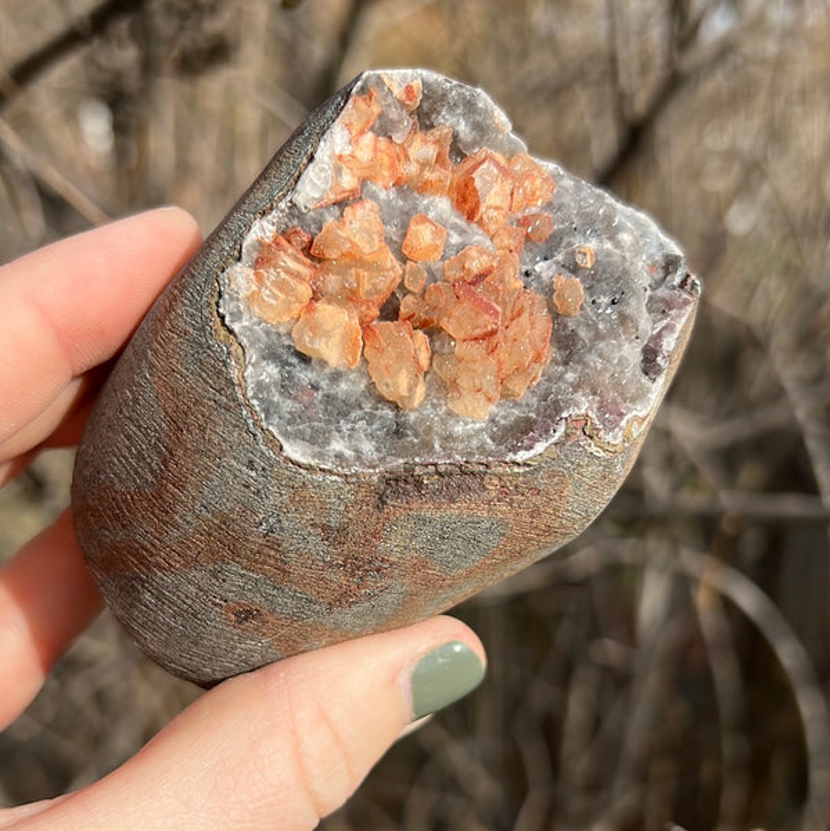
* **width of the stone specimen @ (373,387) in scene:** 6.9 cm
